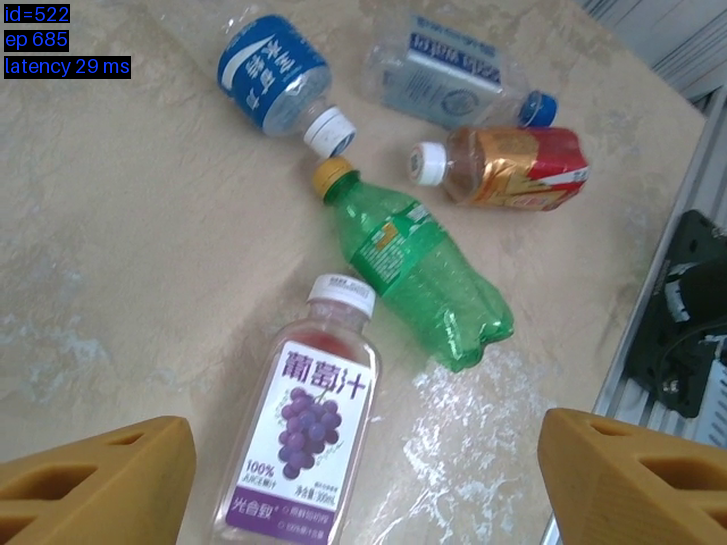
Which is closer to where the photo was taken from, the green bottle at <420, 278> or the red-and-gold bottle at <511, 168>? The green bottle
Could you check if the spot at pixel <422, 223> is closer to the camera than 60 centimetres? Yes
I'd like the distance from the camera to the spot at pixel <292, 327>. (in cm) About 24.7 centimetres
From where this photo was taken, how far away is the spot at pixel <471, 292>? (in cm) About 26.1 centimetres
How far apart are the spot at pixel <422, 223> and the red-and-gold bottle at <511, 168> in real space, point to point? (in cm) About 9.0 centimetres
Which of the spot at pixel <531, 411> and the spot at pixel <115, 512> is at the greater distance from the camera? The spot at pixel <531, 411>
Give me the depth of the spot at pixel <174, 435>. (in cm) About 8.8 centimetres
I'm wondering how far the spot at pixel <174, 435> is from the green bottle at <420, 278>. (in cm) About 19.2 centimetres
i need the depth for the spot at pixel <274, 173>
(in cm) About 31.4 centimetres
